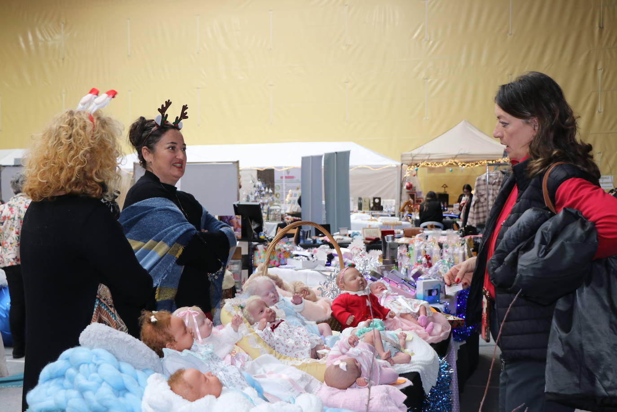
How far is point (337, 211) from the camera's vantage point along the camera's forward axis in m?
6.47

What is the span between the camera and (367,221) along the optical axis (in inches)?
320

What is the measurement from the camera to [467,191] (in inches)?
410

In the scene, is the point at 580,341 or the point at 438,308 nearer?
the point at 580,341

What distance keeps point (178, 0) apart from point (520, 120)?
586 inches

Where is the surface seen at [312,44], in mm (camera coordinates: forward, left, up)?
(14117, -113, 4278)

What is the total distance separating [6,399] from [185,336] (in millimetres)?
2740

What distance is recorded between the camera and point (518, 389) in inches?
62.4

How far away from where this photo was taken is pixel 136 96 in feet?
49.3

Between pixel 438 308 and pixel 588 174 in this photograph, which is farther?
pixel 438 308

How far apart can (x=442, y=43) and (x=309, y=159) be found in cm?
889

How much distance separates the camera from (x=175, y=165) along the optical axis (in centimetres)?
232

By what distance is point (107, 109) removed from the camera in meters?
13.7

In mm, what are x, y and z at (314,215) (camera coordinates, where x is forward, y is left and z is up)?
(5926, -62, -102)

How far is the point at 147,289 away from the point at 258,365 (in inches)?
20.2

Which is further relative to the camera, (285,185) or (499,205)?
(285,185)

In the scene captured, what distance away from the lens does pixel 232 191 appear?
208 inches

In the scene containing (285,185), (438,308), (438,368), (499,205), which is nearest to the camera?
(499,205)

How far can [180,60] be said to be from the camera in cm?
1487

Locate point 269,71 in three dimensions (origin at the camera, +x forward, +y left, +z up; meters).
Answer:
(14.41, 1.06, 3.64)

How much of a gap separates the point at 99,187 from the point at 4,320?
4.19m

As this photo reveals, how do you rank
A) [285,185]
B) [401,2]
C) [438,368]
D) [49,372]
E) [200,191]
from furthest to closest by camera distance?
[401,2] > [285,185] > [200,191] > [438,368] > [49,372]

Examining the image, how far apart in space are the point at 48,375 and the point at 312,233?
503cm
